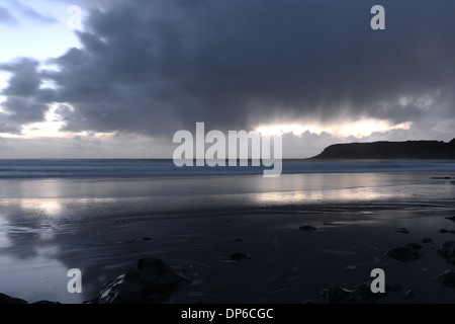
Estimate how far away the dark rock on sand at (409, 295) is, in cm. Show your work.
Edge pixels: (402, 298), (414, 292)
Real size ≈ 20.4 cm
Apparent size = √((414 - 402)² + (298 - 292)²) = 13 px
Focal length ≈ 310 px
Distance from the camera = focal length · real size / apparent size = 310 · 20.4 / 13 = 486.5 cm
